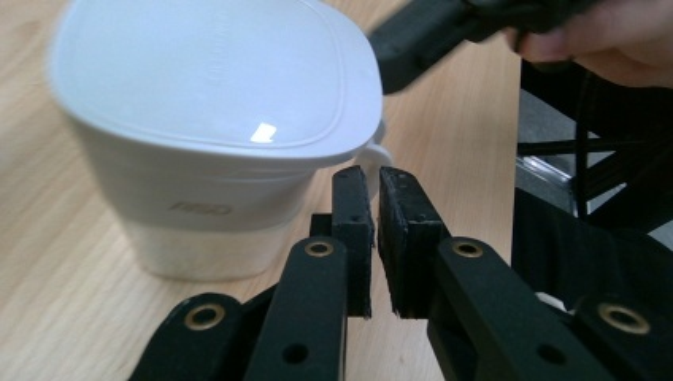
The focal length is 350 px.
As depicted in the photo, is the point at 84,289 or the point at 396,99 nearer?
the point at 84,289

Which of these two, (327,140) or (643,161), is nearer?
(327,140)

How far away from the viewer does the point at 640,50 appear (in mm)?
163

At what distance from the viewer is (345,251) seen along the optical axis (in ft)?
0.239

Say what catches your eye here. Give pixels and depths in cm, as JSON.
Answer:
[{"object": "jug", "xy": [215, 102], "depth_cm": 9.0}]

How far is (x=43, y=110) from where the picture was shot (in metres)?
0.190

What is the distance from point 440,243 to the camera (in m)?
0.076

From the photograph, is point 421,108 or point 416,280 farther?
point 421,108

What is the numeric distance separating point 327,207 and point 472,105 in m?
0.187

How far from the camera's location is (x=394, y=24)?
0.132m

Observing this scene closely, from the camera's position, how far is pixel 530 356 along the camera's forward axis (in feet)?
0.158

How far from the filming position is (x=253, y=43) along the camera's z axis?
0.103 metres

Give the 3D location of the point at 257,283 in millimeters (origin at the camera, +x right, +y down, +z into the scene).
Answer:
(-41, 48, 180)

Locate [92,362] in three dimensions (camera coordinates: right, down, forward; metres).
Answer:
(-0.102, 0.072, 0.143)

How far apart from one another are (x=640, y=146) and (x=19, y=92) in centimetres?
149.7

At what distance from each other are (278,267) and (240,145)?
11.5 cm

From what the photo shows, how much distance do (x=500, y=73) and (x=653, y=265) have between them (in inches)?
8.84

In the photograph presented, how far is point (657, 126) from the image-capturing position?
1126 mm
